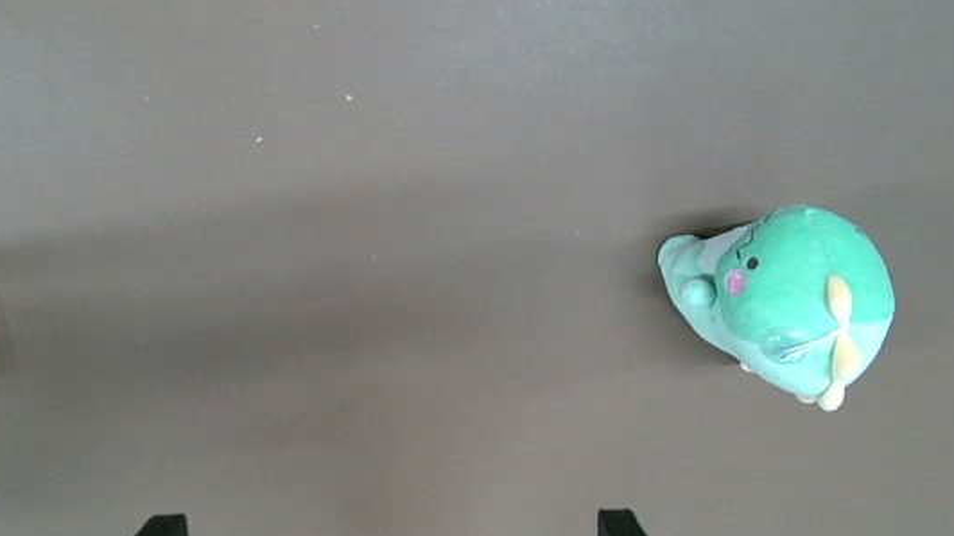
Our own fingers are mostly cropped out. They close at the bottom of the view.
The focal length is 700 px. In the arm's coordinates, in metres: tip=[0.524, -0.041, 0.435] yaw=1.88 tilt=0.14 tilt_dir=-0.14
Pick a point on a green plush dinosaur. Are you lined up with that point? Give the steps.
Green plush dinosaur: pixel (784, 296)
Going straight down, the gripper lands at: (453, 219)
Offset right in the picture ≈ 0.206 m
Offset up in the picture ≈ -0.019 m
Picture right, in the arm's axes = (cos(yaw), sin(yaw)) = (cos(1.88), sin(1.88)) = (-0.304, 0.953)
Picture up, in the arm's axes = (-sin(yaw), cos(yaw)) = (-0.953, -0.304)
Move = offset right · picture right + offset up · picture up = 0.206 · (-0.304, 0.953) + (-0.019) · (-0.953, -0.304) = (-0.045, 0.202) m
New position = tip + move = (0.524, -0.041) + (-0.045, 0.202) = (0.479, 0.161) m
Length of the move = √((-0.045)² + 0.202²) = 0.207 m
Lined up (within 0.02 m)? 0.207 ≥ 0.02, so no
